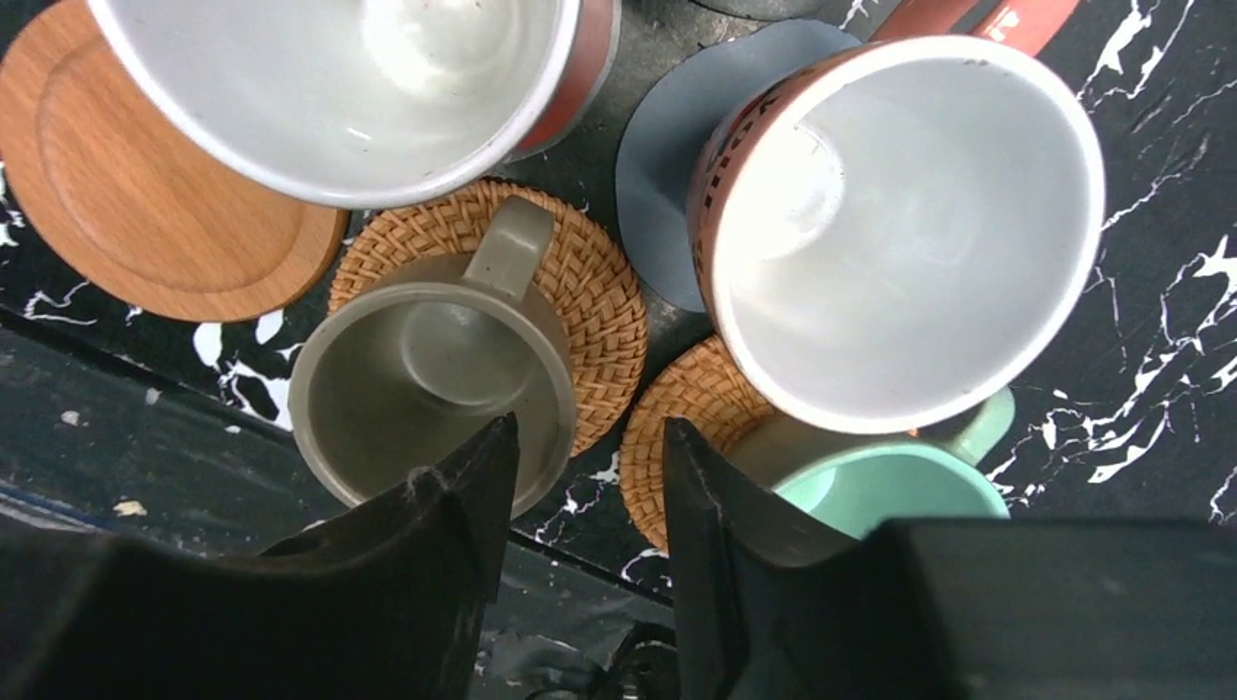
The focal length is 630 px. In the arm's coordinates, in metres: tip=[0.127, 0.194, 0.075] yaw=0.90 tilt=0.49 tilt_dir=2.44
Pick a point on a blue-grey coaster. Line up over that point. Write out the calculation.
Blue-grey coaster: pixel (724, 76)
Going straight down, the gripper lands at: (589, 345)
Offset right in the image ≈ 0.039 m
Offset up in the image ≈ 0.079 m
Image right, in the arm's axes = (cos(yaw), sin(yaw)) = (cos(0.90), sin(0.90)) = (0.622, 0.783)
Image up, in the arm's axes = (-sin(yaw), cos(yaw)) = (-0.783, 0.622)
Move = offset right × image right + offset up × image up = 0.039 × (0.622, 0.783) + 0.079 × (-0.783, 0.622) = (-0.038, 0.080) m
New position = tip + move = (0.127, 0.194) + (-0.038, 0.080) = (0.089, 0.274) m
Length of the move = √((-0.038)² + 0.080²) = 0.089 m
Lined up before moving (within 0.02 m)? 0.089 ≥ 0.02, so no
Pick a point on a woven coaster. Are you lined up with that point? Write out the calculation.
Woven coaster: pixel (585, 277)
Going straight down, the gripper lands at: (589, 345)
Offset right in the image ≈ -0.001 m
Offset up in the image ≈ 0.022 m
Image right, in the arm's axes = (cos(yaw), sin(yaw)) = (cos(0.90), sin(0.90)) = (0.622, 0.783)
Image up, in the arm's axes = (-sin(yaw), cos(yaw)) = (-0.783, 0.622)
Move = offset right × image right + offset up × image up = -0.001 × (0.622, 0.783) + 0.022 × (-0.783, 0.622) = (-0.018, 0.013) m
New position = tip + move = (0.127, 0.194) + (-0.018, 0.013) = (0.109, 0.207) m
Length of the move = √((-0.018)² + 0.013²) = 0.022 m
Lined up (within 0.02 m)? 0.022 ≥ 0.02, so no
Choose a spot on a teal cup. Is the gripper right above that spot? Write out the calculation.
Teal cup: pixel (857, 480)
Going straight down, the gripper lands at: (589, 345)
Offset right in the image ≈ 0.090 m
Offset up in the image ≈ -0.046 m
Image right, in the arm's axes = (cos(yaw), sin(yaw)) = (cos(0.90), sin(0.90)) = (0.622, 0.783)
Image up, in the arm's axes = (-sin(yaw), cos(yaw)) = (-0.783, 0.622)
Move = offset right × image right + offset up × image up = 0.090 × (0.622, 0.783) + (-0.046) × (-0.783, 0.622) = (0.092, 0.042) m
New position = tip + move = (0.127, 0.194) + (0.092, 0.042) = (0.219, 0.236) m
Length of the move = √(0.092² + 0.042²) = 0.101 m
Lined up (within 0.02 m)? 0.101 ≥ 0.02, so no
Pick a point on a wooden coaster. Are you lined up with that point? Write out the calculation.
Wooden coaster: pixel (207, 248)
Going straight down, the gripper lands at: (589, 345)
Offset right in the image ≈ -0.111 m
Offset up in the image ≈ 0.033 m
Image right, in the arm's axes = (cos(yaw), sin(yaw)) = (cos(0.90), sin(0.90)) = (0.622, 0.783)
Image up, in the arm's axes = (-sin(yaw), cos(yaw)) = (-0.783, 0.622)
Move = offset right × image right + offset up × image up = -0.111 × (0.622, 0.783) + 0.033 × (-0.783, 0.622) = (-0.095, -0.066) m
New position = tip + move = (0.127, 0.194) + (-0.095, -0.066) = (0.032, 0.128) m
Length of the move = √((-0.095)² + (-0.066)²) = 0.116 m
Lined up (within 0.02 m)? 0.116 ≥ 0.02, so no
